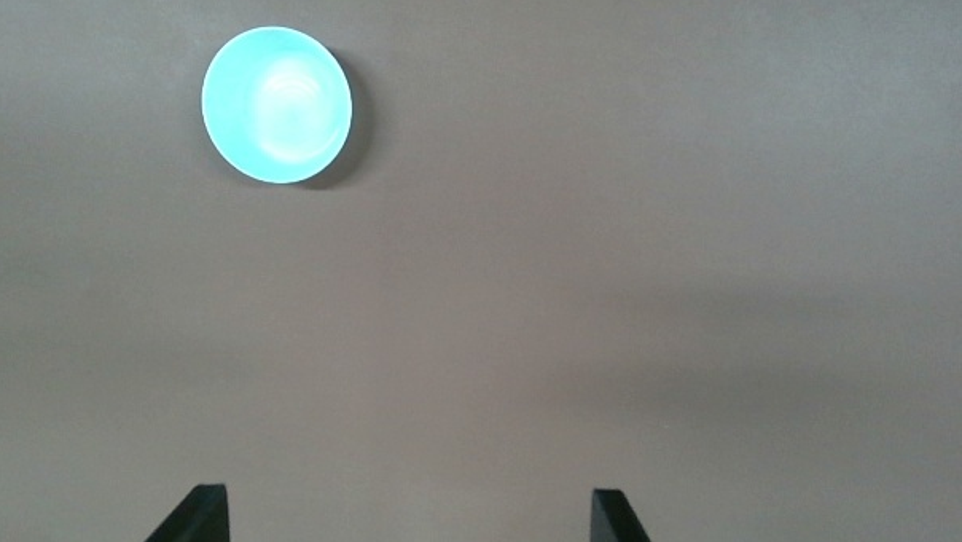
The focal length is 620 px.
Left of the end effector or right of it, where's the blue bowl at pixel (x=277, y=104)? Left for the blue bowl at pixel (x=277, y=104).
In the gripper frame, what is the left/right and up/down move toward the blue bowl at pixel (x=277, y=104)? Move the gripper 13.5 cm left and 16.3 cm up.
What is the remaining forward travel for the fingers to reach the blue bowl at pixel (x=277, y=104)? The blue bowl at pixel (x=277, y=104): 37.5 cm.
